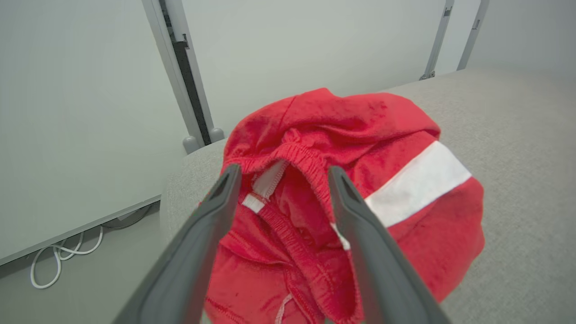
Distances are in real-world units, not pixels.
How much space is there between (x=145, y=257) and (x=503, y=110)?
2.973ft

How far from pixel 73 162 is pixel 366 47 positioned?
93.1 cm

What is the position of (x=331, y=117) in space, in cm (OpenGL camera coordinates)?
(3.2, 3.0, -15.9)

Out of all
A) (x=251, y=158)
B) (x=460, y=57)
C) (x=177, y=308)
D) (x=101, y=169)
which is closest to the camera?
(x=177, y=308)

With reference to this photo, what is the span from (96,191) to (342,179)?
71.8 cm

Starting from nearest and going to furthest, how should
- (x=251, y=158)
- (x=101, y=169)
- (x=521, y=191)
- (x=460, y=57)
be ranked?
(x=251, y=158) < (x=521, y=191) < (x=101, y=169) < (x=460, y=57)

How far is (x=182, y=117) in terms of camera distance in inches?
23.43

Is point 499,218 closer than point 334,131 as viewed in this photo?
No

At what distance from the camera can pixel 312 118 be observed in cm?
15.8

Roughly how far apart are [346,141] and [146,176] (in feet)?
2.116

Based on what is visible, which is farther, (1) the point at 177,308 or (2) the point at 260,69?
(2) the point at 260,69

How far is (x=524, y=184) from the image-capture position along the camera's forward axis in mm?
254

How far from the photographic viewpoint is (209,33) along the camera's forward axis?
52.2 cm

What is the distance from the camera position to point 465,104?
426 millimetres

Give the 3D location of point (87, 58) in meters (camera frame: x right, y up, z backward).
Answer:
(-0.407, 0.207, -0.431)

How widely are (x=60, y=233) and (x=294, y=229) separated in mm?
748

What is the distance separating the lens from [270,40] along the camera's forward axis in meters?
0.600

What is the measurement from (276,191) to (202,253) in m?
0.146

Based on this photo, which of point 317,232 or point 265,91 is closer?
point 317,232

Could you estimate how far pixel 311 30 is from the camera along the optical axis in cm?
64.2

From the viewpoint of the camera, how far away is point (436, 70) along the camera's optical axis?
1.029 meters

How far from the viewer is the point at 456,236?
157mm

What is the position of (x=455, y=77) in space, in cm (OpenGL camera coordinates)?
(46.3, 22.5, -58.7)
